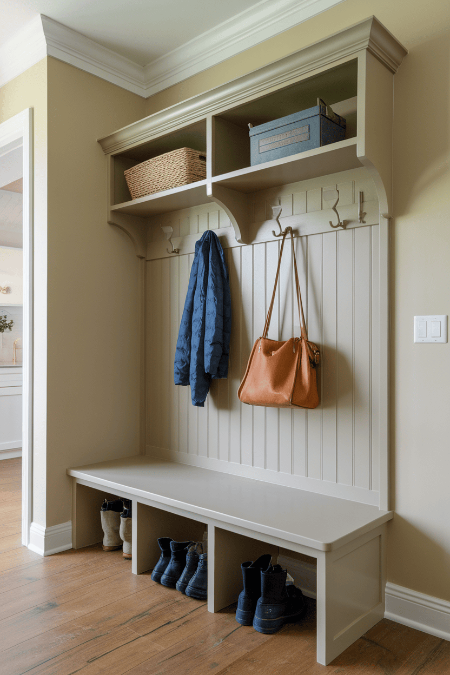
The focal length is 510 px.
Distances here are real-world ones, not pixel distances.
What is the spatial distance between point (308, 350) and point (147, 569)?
123 centimetres

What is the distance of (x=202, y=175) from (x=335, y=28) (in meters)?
0.81

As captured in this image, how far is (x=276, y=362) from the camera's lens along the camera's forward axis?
6.79 feet

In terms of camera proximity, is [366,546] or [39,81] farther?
[39,81]

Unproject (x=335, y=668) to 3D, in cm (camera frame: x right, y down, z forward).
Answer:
(35, 105, 161)

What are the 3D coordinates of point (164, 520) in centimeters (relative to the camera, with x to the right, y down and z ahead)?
(-28, 84, 235)

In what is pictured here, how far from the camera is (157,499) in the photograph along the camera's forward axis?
6.93ft

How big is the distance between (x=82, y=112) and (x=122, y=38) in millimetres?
409

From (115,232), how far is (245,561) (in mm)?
1772

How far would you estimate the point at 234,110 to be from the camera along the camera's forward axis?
2158 millimetres

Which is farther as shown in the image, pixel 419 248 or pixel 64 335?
pixel 64 335

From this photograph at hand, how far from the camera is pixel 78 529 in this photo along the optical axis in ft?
8.30

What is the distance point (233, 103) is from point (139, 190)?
70 centimetres

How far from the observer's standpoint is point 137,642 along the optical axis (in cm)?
173

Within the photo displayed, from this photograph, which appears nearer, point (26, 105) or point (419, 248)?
point (419, 248)

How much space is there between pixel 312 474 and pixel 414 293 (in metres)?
0.85

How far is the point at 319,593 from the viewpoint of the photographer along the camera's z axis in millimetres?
1643

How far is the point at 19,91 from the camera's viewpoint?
8.75ft

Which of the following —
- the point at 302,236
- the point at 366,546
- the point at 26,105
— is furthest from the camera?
the point at 26,105

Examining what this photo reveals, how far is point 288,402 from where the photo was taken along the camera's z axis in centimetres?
200

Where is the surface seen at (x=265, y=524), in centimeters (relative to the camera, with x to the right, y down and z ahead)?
(14, 64, 176)

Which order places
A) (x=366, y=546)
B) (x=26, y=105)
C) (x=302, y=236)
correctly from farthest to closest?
(x=26, y=105) > (x=302, y=236) > (x=366, y=546)

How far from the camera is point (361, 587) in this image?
180 cm
